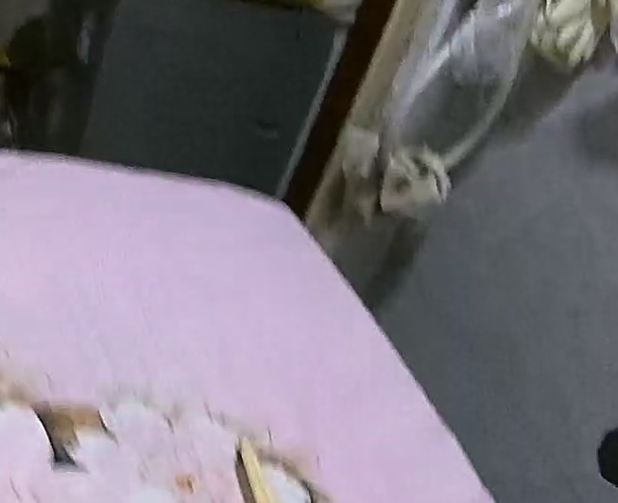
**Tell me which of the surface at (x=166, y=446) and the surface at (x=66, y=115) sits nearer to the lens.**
the surface at (x=166, y=446)

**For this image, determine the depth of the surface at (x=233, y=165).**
about 50.8 inches

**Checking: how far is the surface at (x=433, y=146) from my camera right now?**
about 35.6 inches

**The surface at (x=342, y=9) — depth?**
about 49.7 inches

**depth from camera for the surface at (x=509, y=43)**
about 29.0 inches

